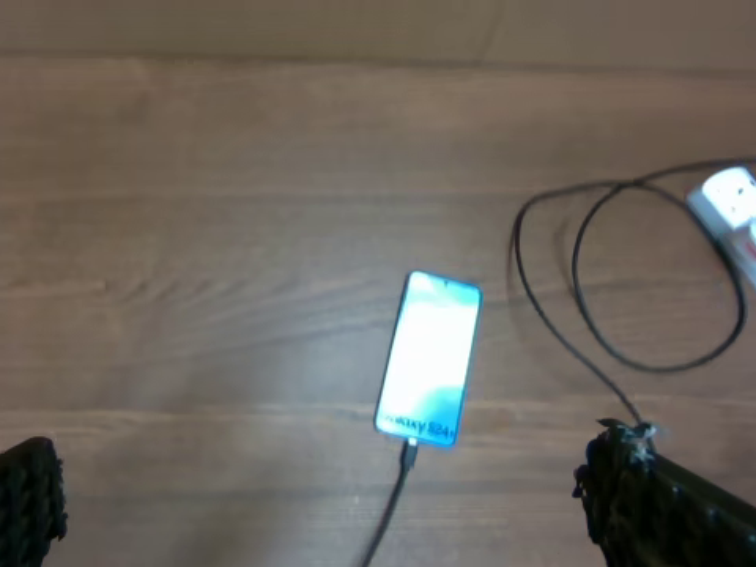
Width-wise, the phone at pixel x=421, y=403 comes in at 7.5 cm.
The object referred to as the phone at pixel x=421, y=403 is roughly 15.7 cm long.
